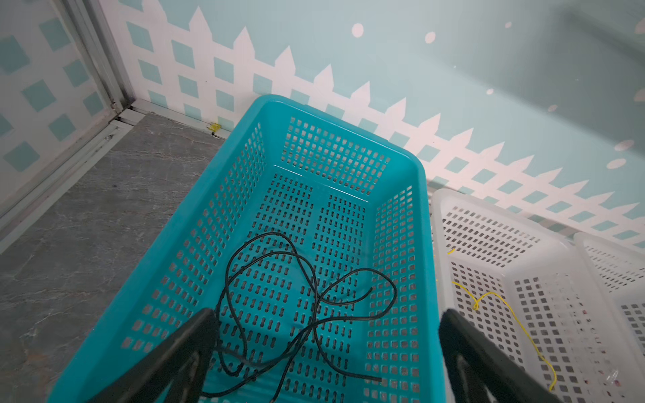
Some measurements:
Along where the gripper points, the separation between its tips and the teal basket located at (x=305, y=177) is 30.0 centimetres.
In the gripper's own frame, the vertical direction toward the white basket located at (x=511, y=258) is down.
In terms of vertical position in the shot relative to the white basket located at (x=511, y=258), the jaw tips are further down.
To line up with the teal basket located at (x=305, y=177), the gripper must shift left.
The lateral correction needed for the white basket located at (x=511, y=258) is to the right.
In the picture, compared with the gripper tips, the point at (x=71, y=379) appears lower.
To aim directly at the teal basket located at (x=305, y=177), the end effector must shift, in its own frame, down.
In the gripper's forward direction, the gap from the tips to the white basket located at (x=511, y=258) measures 23.9 centimetres.
